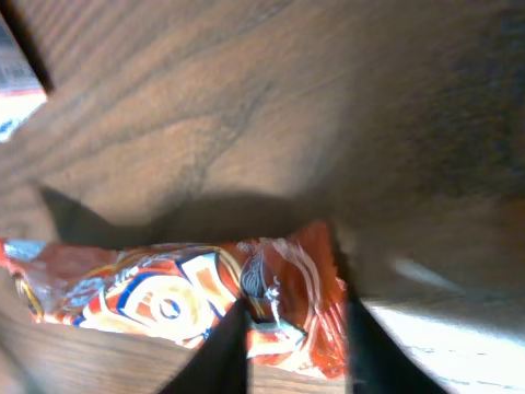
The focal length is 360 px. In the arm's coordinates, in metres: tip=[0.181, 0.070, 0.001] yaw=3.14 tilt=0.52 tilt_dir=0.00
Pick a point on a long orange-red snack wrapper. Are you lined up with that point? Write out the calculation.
Long orange-red snack wrapper: at (158, 290)
Where the gripper would land: (287, 325)
Offset right in the picture ~ -0.044 m
Offset up in the picture ~ -0.002 m
Picture right, in the arm's axes = (cos(yaw), sin(yaw)) = (cos(3.14), sin(3.14)) = (-1.000, 0.002)
Picture up, in the arm's axes = (-sin(yaw), cos(yaw)) = (-0.002, -1.000)
Move = offset right * picture right + offset up * picture up = -0.044 * (-1.000, 0.002) + (-0.002) * (-0.002, -1.000) = (0.044, 0.002) m
Target = tip + move = (0.181, 0.070) + (0.044, 0.002) = (0.225, 0.072) m
Distance to move = sqrt(0.044**2 + 0.002**2) = 0.044 m
Lined up (within 0.02 m)? 0.044 >= 0.02, so no
